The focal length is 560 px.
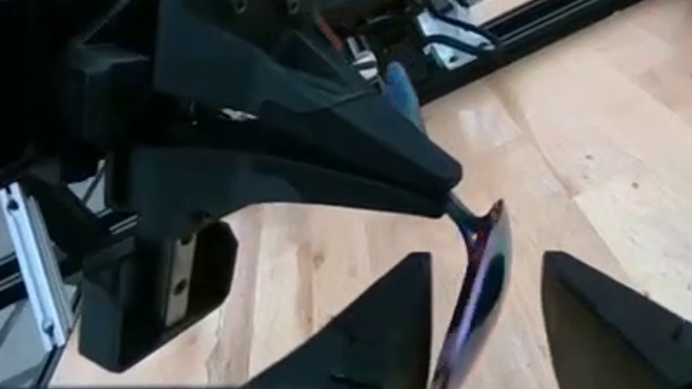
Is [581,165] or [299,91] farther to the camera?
[581,165]

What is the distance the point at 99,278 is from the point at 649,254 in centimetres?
25.9

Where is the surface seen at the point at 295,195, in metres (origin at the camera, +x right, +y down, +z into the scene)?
(-0.013, 0.000, 0.152)

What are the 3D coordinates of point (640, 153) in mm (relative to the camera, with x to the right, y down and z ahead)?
(193, -27, 345)

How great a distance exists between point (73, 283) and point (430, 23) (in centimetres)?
41.3

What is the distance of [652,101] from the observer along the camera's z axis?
14.85 inches

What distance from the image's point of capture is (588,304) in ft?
0.251

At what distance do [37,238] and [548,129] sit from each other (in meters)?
0.454

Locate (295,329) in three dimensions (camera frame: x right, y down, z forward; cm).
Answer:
(-3.2, 8.9, 38.4)

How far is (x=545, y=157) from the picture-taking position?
0.390 meters

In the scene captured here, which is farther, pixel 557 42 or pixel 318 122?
pixel 557 42

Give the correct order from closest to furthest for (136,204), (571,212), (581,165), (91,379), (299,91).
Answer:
(299,91), (136,204), (571,212), (581,165), (91,379)

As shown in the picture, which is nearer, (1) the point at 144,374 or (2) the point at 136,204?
(2) the point at 136,204

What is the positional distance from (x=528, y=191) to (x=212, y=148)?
272mm

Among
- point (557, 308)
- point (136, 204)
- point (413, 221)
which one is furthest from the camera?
point (413, 221)

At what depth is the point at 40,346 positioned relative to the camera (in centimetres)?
53.0

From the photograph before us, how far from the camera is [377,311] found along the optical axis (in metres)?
0.078

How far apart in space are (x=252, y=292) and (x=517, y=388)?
0.754 feet

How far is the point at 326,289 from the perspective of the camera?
39.9 cm

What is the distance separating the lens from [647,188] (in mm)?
320

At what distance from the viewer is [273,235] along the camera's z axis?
488 millimetres

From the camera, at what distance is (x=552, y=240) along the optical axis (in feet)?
1.078

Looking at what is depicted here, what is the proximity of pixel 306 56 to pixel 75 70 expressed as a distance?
0.189 ft
